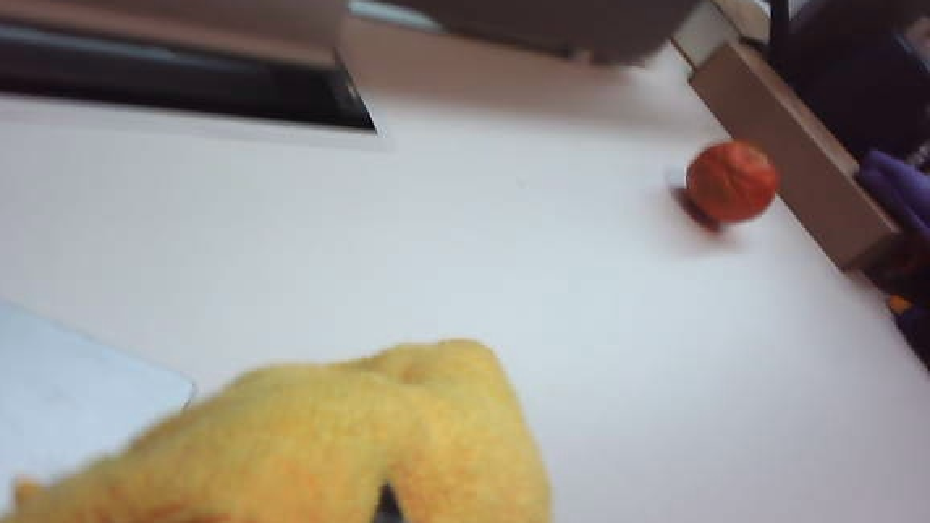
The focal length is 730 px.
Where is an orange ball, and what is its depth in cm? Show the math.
Pixel: (730, 182)
Opposite edges: (703, 152), (761, 211)
Span in the image = sqrt((761 - 703)^2 + (211 - 152)^2) = 83 px
True span ≈ 7.5 cm
Depth = focal length * true span / span in the image = 730 * 7.5 / 83 = 66.0 cm
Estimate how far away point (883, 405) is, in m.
0.638
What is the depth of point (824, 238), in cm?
80.5
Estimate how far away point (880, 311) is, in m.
0.768
